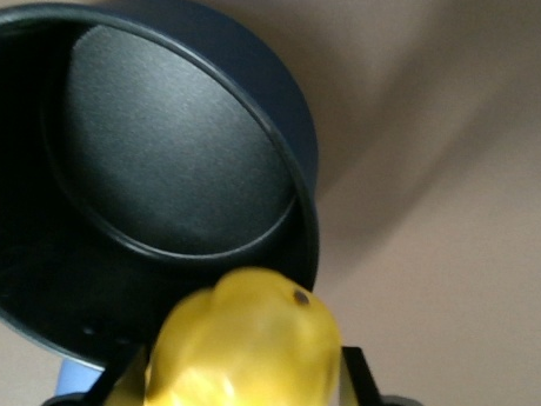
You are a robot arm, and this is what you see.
Prompt: I'd like to know which is nearer the camera: the potato seen at (236, 374) or the pot seen at (189, 139).
[A] the pot
[B] the potato
Response: B

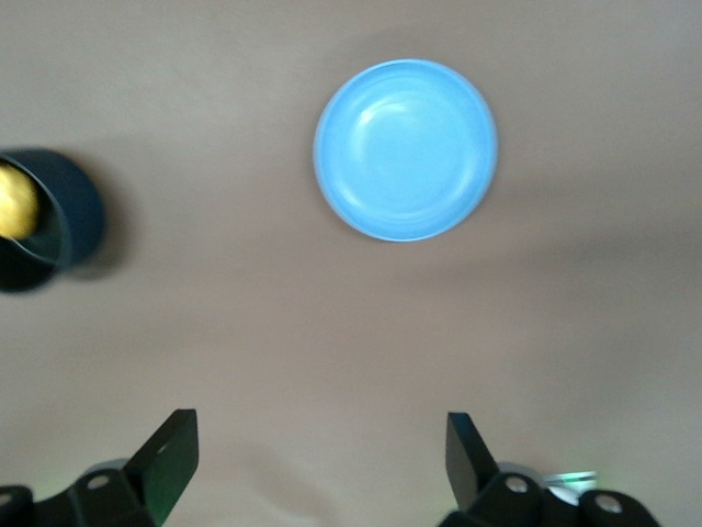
Prompt: I'd like to know which is nearer the camera: the blue plate seen at (406, 150) or point (433, 479).
[A] the blue plate seen at (406, 150)
[B] point (433, 479)
Response: A

